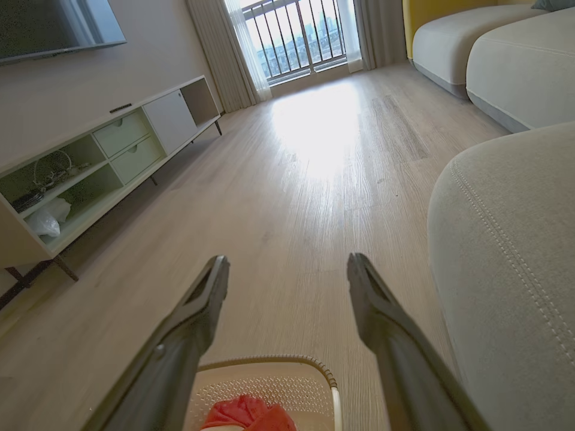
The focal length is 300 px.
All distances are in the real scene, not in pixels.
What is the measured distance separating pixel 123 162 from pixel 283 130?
1096 millimetres

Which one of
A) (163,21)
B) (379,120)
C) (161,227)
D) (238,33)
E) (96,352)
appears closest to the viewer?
(96,352)

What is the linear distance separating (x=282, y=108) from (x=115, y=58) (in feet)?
4.515

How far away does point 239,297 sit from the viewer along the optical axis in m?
0.839

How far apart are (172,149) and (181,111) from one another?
33.9cm

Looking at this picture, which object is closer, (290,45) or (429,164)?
(429,164)

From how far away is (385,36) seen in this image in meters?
2.974

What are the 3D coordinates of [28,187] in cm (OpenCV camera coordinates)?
(-109.7, -12.0, 122.4)

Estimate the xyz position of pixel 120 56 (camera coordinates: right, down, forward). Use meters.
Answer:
(-1.145, -1.093, 2.003)

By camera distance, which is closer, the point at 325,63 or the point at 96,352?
the point at 96,352

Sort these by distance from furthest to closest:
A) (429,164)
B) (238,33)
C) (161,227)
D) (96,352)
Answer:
1. (238,33)
2. (161,227)
3. (429,164)
4. (96,352)

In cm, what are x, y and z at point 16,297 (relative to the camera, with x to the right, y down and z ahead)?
(-120.0, 36.3, 127.2)

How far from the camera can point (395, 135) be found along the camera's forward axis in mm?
1453

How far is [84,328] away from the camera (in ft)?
3.093

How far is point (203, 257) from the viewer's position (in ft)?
3.524

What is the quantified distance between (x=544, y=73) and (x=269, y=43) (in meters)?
3.009

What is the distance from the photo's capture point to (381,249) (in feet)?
2.732

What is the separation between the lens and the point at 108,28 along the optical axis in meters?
1.817

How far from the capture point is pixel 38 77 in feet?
4.704

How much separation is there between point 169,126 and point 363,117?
3.967 ft

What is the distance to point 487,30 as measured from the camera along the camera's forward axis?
133.5 cm

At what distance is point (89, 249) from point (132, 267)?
0.472 m

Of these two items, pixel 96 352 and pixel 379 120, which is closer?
pixel 96 352
